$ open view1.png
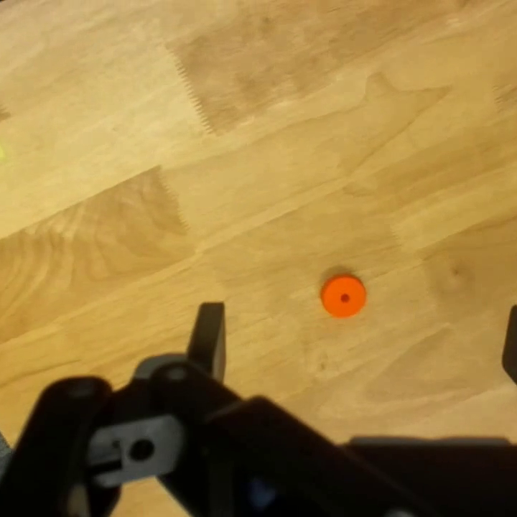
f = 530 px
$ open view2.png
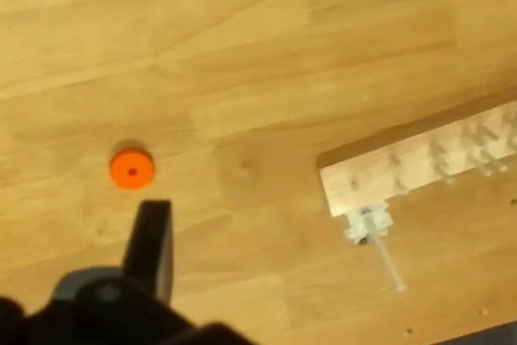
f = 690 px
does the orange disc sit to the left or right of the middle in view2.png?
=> Left.
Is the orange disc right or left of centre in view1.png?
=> Right.
